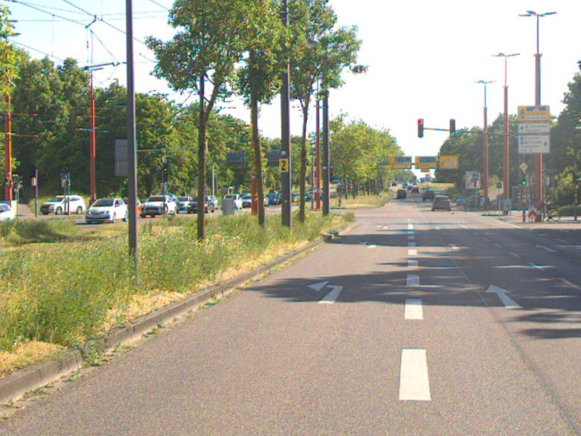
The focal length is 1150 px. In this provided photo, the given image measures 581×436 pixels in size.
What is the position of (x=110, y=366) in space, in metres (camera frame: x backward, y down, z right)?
(-10.41, 1.27, -1.61)

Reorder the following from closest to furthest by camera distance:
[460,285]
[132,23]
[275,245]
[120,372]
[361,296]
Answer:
[120,372], [132,23], [361,296], [460,285], [275,245]

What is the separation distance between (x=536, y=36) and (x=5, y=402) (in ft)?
220

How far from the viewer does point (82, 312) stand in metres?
10.7

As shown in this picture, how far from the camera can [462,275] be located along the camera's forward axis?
2326cm

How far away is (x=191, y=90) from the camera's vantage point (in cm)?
2125

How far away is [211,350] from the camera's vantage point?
37.7 ft

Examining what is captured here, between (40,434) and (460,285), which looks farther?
(460,285)

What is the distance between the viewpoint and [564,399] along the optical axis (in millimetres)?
9018

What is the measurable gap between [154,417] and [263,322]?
6.00 metres

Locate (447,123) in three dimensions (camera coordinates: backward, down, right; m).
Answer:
(-73.43, -5.77, 10.12)

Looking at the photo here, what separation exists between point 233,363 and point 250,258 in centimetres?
1264

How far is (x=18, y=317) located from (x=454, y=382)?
14.8 feet

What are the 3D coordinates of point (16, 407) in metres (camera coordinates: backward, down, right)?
(-8.40, 1.30, -1.97)

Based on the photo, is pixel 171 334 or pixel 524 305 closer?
pixel 171 334

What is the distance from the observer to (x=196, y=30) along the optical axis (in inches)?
866

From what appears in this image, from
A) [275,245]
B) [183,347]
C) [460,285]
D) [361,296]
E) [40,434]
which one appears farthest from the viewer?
[275,245]

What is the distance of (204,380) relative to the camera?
31.9 feet

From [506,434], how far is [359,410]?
1221 millimetres

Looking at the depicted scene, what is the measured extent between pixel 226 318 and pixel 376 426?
22.6 ft

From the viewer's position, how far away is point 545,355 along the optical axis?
11.5 metres

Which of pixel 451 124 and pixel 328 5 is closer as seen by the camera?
pixel 328 5

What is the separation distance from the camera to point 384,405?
857cm
